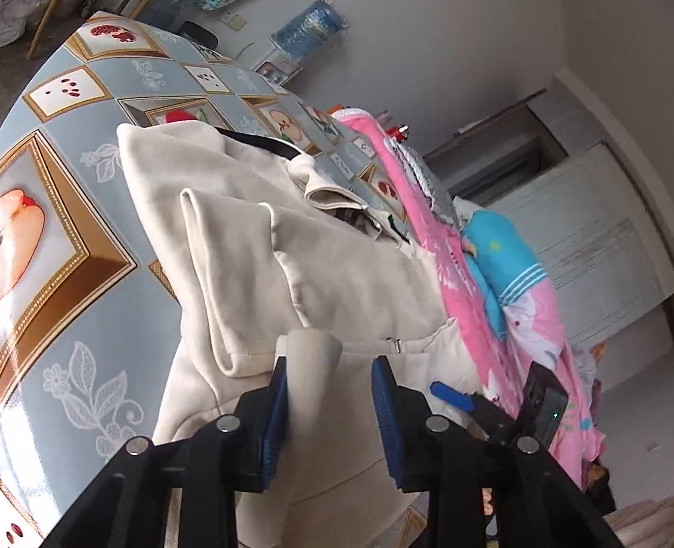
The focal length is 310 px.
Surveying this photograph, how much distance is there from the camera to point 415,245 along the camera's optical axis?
0.561 meters

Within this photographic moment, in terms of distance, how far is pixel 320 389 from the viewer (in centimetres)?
11.8

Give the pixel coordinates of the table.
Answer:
[55, 197]

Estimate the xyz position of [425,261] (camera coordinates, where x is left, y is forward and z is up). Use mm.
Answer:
(-161, 538, 24)

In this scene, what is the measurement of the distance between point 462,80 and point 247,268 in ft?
8.979

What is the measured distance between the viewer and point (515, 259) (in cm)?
111.6

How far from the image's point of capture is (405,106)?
2.222 m

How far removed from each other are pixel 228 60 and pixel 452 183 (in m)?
3.829

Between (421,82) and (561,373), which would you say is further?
(421,82)

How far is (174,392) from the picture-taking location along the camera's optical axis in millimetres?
113

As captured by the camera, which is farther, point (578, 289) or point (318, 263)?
point (578, 289)

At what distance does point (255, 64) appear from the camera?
143.8 cm

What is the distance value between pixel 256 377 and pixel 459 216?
1.473m

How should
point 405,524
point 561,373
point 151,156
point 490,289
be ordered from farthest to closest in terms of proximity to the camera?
1. point 490,289
2. point 561,373
3. point 405,524
4. point 151,156

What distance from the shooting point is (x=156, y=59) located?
23.5cm

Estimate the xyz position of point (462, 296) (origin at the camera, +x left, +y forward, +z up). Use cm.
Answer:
(-30.1, 69.0, -5.1)

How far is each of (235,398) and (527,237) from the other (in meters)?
3.077

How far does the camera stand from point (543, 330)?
971 millimetres
